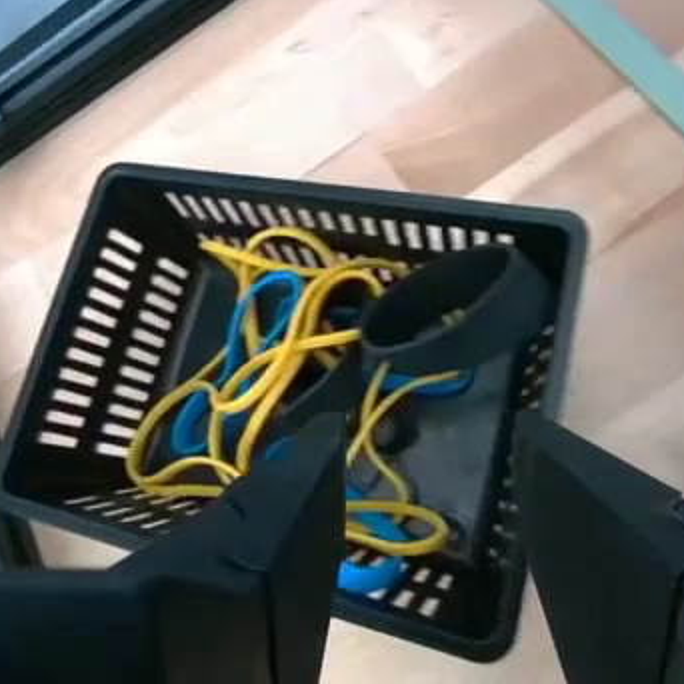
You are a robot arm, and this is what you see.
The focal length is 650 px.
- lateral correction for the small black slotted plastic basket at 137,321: left
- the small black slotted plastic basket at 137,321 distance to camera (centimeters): 22.7
